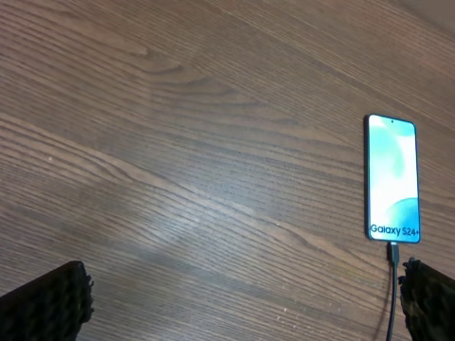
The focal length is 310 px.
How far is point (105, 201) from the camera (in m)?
0.288
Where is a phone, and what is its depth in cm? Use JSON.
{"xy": [391, 159], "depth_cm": 38.5}
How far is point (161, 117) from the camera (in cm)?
31.8
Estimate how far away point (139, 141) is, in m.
0.307
